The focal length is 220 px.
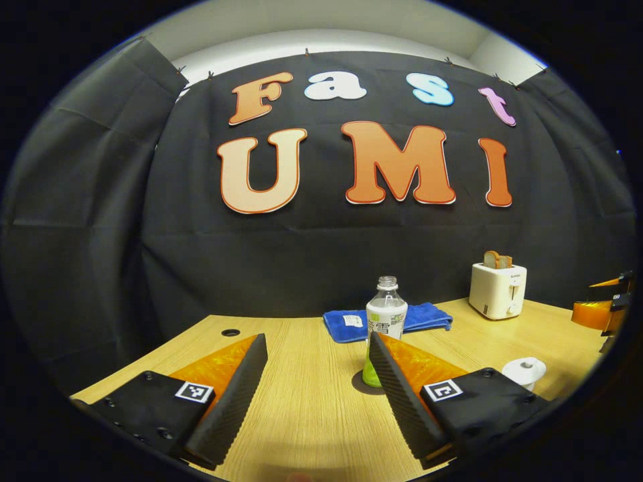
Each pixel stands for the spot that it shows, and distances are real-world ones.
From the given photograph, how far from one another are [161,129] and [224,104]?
1.124 feet

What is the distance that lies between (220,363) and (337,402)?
12.35 inches

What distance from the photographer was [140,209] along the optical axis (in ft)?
2.10

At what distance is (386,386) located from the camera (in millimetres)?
92

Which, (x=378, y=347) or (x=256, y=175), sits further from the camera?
(x=256, y=175)

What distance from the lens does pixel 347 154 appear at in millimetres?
656

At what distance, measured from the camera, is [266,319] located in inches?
26.30

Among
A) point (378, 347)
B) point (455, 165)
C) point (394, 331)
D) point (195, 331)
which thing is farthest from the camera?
point (455, 165)

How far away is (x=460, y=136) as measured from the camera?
2.063 feet

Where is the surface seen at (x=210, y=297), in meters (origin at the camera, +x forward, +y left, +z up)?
(0.678, 0.402, -0.232)

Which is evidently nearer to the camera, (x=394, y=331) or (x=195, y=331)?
(x=394, y=331)

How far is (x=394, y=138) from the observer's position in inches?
25.31

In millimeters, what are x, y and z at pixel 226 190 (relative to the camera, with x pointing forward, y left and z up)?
(667, 327, 199)

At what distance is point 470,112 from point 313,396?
1.25 metres

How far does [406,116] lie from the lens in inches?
25.16

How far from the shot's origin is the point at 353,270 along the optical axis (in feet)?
2.19

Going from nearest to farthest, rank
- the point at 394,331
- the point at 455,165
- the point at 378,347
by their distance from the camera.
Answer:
the point at 378,347 < the point at 394,331 < the point at 455,165

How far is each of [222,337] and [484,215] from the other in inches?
39.72

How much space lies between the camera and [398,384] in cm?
7.6

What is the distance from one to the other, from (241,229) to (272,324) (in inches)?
14.38

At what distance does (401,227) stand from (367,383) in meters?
0.52

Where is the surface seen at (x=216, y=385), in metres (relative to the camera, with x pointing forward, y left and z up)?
(0.069, 0.049, -0.077)

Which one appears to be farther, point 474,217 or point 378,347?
point 474,217
